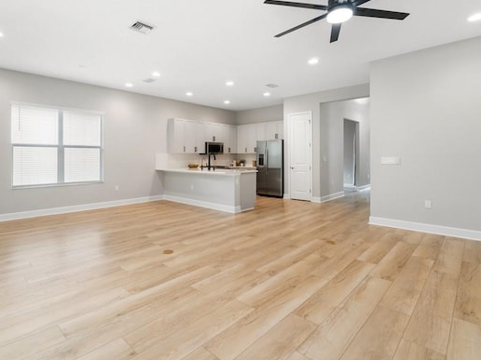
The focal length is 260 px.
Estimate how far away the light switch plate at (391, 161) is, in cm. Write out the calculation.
Opposite edges: (380, 160), (400, 160)
Physical size ≈ 34.3 cm
Size in the image = 400 - 380 = 20 px
Distance from the camera = focal length * physical size / size in the image = 260 * 34.3 / 20 = 445.9 cm
